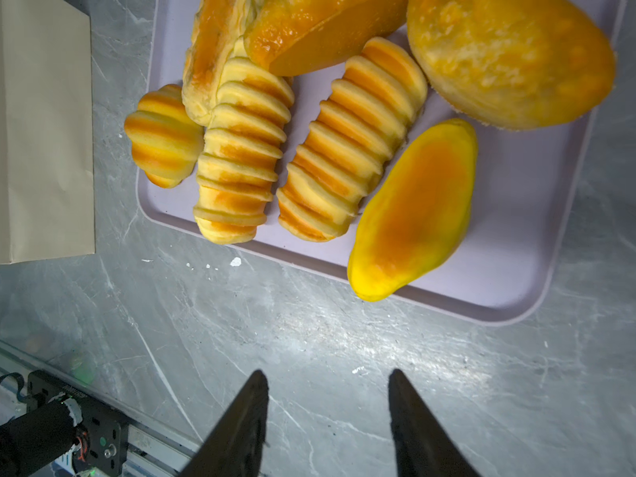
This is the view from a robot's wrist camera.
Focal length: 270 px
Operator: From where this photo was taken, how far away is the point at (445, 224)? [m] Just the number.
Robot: 0.163
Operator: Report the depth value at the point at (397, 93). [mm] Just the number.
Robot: 171
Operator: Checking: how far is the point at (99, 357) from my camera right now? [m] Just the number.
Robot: 0.361
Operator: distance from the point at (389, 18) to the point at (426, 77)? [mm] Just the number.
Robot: 48
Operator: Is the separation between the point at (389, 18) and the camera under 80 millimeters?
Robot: no
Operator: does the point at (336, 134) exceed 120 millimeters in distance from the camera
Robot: yes
